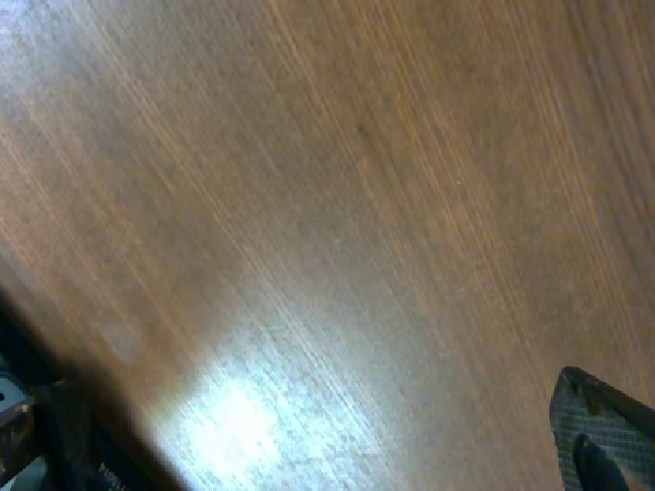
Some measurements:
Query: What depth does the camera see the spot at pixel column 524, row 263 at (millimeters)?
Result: roughly 230 millimeters
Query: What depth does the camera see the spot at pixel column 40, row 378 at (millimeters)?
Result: roughly 253 millimeters
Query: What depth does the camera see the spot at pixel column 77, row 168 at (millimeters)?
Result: roughly 218 millimeters
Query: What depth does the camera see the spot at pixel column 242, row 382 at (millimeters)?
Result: roughly 263 millimeters
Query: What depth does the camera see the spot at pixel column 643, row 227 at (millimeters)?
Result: roughly 221 millimeters
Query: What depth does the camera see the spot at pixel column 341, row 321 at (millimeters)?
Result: roughly 246 millimeters
